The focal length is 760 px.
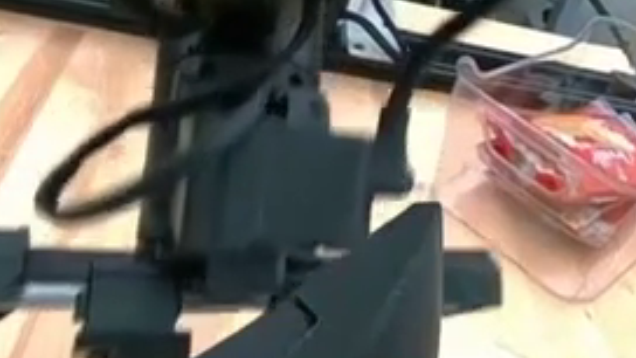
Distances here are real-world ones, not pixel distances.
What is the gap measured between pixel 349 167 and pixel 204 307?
7.5cm

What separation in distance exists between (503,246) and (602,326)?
87 mm

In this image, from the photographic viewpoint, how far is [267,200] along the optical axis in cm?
20.9

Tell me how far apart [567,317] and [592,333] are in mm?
20

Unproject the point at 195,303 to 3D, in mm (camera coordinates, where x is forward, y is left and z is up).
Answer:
(252, 36, -38)

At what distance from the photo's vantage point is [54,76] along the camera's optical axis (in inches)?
23.43

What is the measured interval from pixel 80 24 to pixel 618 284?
47.8cm

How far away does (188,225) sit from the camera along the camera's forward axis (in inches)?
8.60

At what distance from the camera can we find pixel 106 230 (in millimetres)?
481

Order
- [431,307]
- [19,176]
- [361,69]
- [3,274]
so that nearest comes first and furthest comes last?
[431,307], [3,274], [19,176], [361,69]

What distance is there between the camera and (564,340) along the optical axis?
464mm

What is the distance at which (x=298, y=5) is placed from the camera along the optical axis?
0.241 m

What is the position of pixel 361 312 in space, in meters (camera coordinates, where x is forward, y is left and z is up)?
(0.072, -0.004, -0.012)

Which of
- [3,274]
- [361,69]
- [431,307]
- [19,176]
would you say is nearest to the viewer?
[431,307]

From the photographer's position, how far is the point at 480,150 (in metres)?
0.566

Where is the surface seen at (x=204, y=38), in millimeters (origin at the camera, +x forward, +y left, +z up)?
(247, 35, 45)

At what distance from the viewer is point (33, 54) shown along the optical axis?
24.11 inches

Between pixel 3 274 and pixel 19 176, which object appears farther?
pixel 19 176

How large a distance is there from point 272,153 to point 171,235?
0.150ft

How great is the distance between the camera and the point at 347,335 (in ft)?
0.223

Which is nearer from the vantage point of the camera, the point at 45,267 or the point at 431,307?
the point at 431,307

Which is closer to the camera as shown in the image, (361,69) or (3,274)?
(3,274)

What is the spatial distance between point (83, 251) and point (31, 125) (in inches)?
12.93
